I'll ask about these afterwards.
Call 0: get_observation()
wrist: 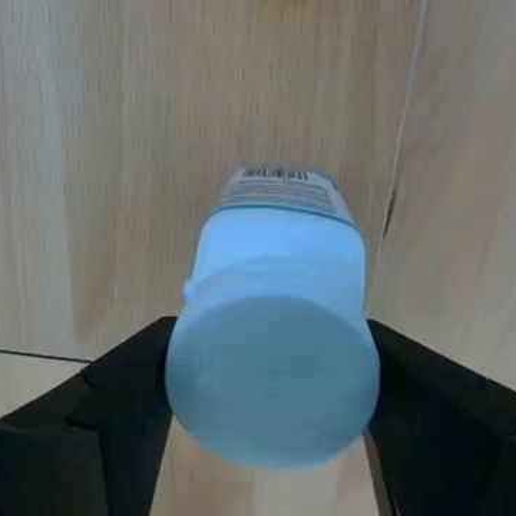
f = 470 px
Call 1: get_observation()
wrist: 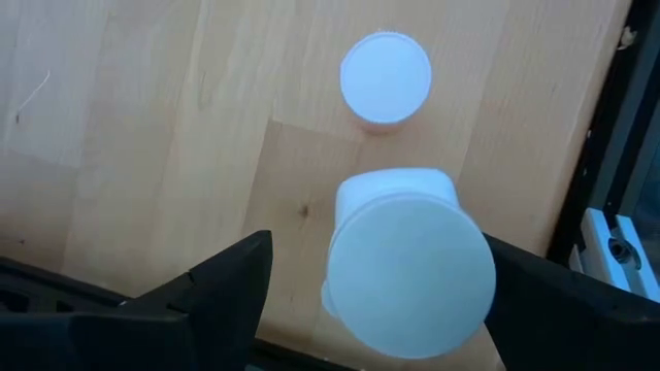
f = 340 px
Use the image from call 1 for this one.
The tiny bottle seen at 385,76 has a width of 1.0 in.
